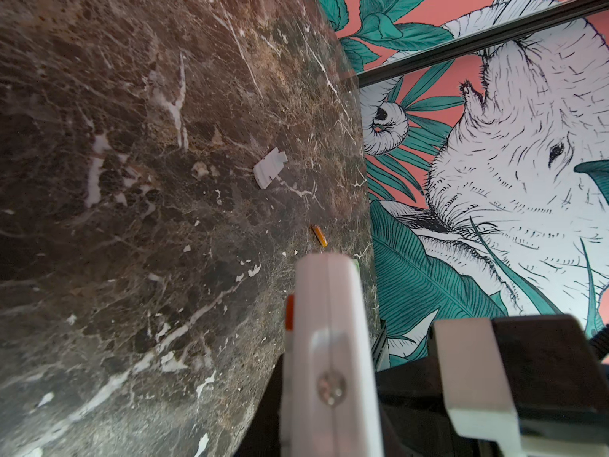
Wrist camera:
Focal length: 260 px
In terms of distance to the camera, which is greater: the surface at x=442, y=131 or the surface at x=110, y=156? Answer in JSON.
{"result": "surface at x=442, y=131"}
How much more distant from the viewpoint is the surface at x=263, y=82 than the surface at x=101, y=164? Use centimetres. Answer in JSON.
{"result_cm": 14.9}
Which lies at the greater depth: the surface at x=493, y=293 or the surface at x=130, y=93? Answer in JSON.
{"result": "surface at x=493, y=293"}
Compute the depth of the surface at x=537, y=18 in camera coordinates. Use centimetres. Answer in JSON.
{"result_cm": 60.0}
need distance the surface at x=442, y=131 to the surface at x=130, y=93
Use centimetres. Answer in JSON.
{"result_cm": 78.1}
